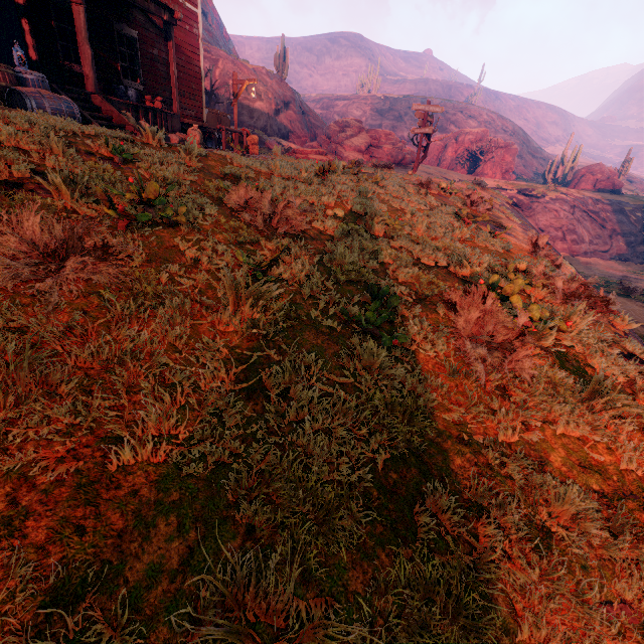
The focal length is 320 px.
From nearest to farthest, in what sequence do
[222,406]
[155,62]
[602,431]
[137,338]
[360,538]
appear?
[360,538] → [222,406] → [137,338] → [602,431] → [155,62]

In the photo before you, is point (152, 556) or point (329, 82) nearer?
point (152, 556)

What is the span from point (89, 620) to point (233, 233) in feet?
12.5

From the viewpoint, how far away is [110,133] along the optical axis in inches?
224

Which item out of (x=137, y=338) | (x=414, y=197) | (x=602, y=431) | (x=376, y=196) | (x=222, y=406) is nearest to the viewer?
(x=222, y=406)

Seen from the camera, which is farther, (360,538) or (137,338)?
(137,338)

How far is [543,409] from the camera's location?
316 centimetres

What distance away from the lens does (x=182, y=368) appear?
8.11ft

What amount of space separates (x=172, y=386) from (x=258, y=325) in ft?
3.12

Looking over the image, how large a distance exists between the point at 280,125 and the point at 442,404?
34.7 m

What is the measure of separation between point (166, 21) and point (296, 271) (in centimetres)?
1172

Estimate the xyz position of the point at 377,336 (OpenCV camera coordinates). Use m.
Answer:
(0.57, 0.15, 3.28)

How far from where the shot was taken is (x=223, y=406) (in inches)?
89.3

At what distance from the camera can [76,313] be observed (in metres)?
2.61

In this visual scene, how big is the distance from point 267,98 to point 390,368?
3454 cm

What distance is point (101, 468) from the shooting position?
69.3 inches

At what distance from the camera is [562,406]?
10.3 ft

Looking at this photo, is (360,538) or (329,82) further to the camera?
(329,82)

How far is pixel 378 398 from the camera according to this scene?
2695 mm

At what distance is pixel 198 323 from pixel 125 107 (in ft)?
34.0

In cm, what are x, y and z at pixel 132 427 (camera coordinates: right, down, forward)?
(-117, 65, 199)

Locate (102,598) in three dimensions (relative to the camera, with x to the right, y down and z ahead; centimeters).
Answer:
(-93, 117, 137)

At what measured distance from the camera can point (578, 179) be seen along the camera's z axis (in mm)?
38000
